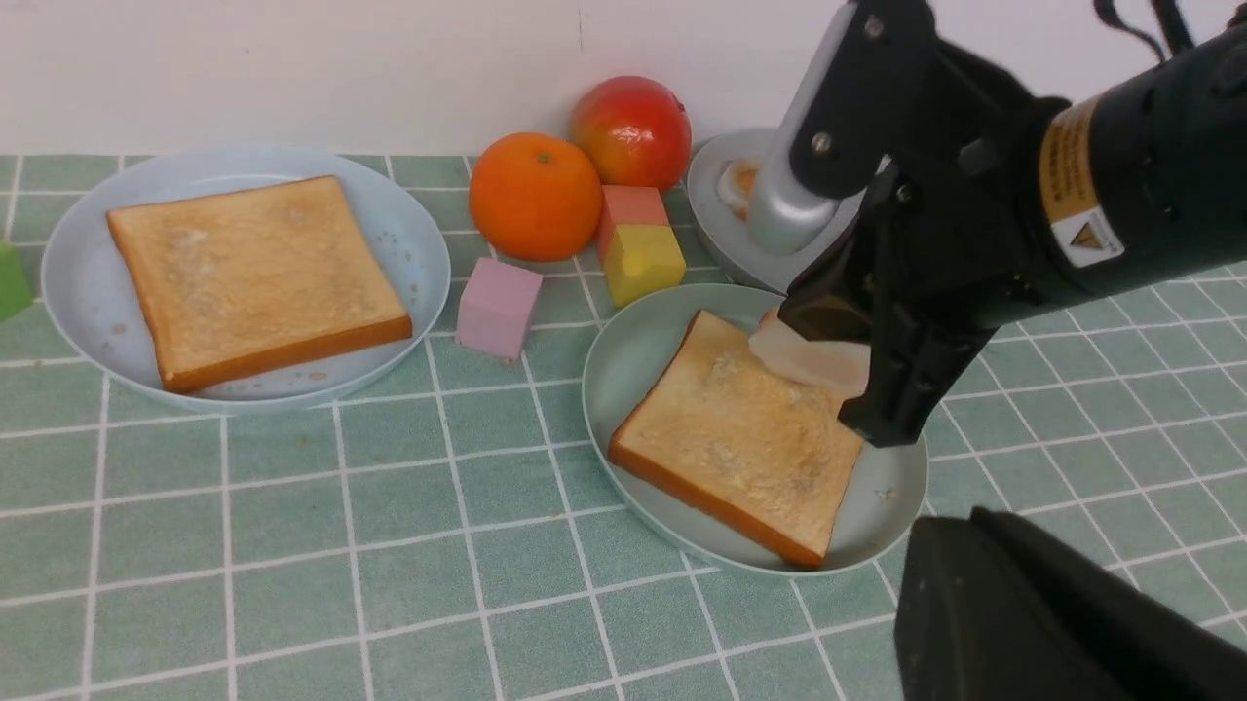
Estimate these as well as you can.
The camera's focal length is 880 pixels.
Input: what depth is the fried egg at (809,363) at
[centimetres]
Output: Its depth is about 43.0 cm.
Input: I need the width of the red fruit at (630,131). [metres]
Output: Just about 0.076 m.
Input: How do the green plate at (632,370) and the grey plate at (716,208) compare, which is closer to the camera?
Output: The nearer one is the green plate.
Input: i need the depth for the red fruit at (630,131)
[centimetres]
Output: It's roughly 52.1 cm from the lens.
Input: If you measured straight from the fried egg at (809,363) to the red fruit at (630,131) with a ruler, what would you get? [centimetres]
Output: Approximately 18.6 cm.
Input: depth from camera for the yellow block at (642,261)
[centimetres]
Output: Maybe 48.7 cm.
